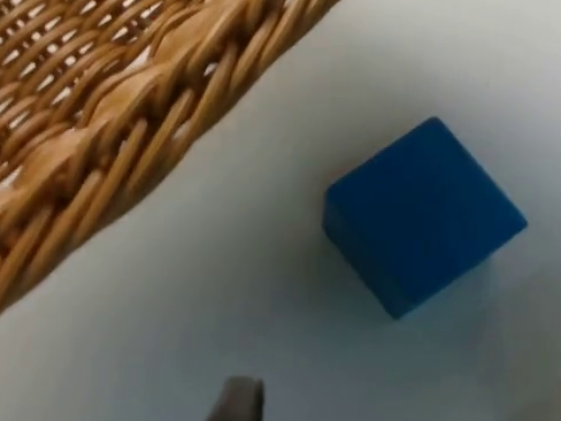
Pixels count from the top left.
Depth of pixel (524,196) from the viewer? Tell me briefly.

29.2 cm.

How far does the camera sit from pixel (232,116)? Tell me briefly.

Roughly 30.5 cm from the viewpoint.

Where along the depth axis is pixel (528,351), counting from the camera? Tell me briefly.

Roughly 27.3 cm from the viewpoint.

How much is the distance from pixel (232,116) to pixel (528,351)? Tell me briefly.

Looks like 15.4 cm.

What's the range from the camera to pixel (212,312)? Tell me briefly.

Roughly 28.1 cm from the viewpoint.

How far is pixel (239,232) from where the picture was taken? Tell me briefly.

29.0 cm, roughly.

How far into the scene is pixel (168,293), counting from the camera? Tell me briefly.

Close to 28.4 cm.

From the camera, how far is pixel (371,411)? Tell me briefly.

The depth is 26.8 cm.

